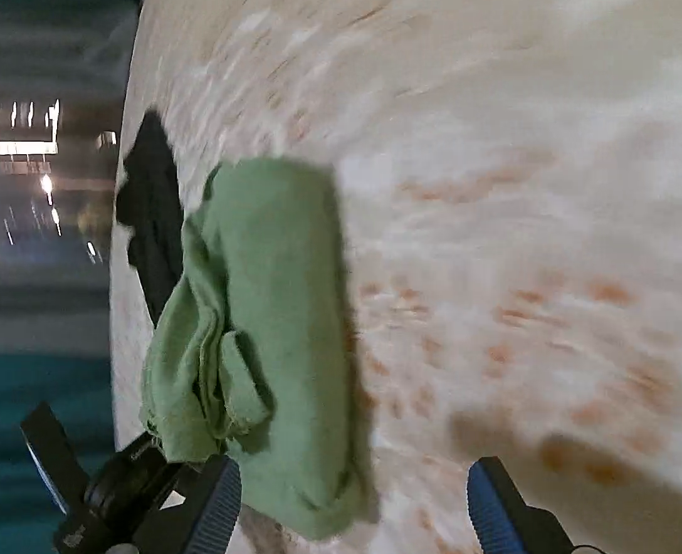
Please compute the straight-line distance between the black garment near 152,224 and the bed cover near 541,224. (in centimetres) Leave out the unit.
56.2
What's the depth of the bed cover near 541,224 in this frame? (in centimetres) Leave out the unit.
13.4
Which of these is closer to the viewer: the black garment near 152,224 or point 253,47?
point 253,47
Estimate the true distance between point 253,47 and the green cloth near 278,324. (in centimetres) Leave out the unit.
25.2
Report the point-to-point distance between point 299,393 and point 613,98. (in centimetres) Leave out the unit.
17.9
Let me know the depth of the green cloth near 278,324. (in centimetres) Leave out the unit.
22.8
